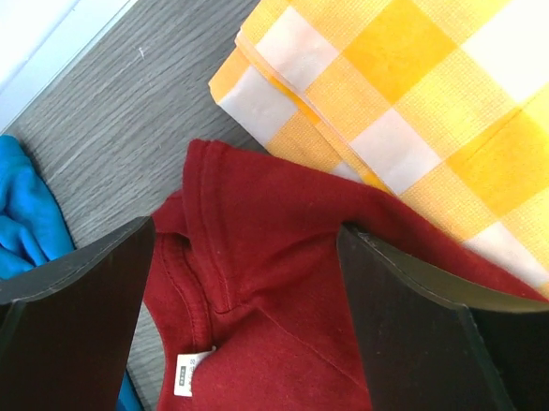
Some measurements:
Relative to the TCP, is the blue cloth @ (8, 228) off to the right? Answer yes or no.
no
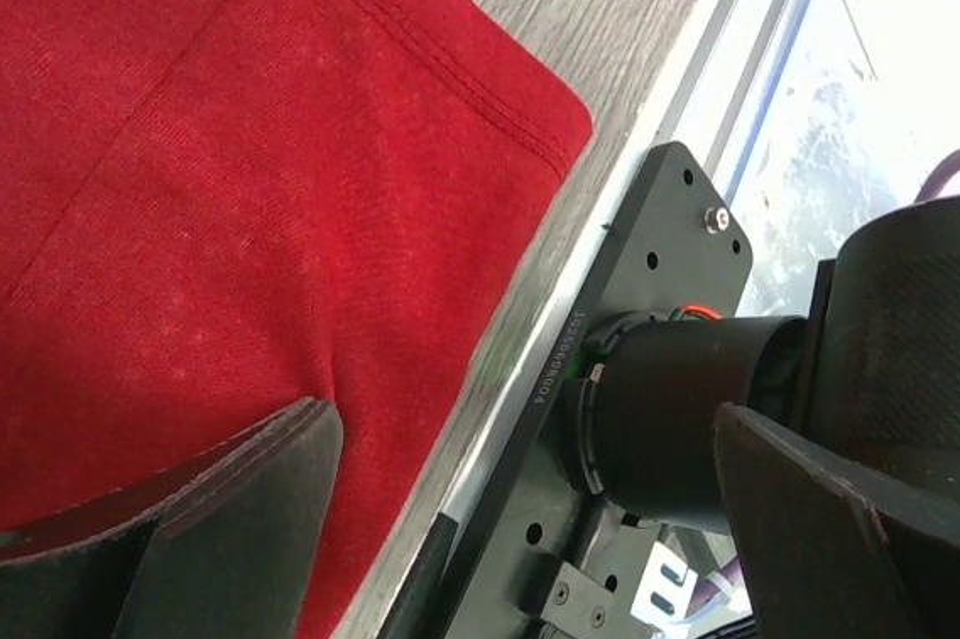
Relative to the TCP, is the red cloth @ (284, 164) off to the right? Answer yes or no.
no
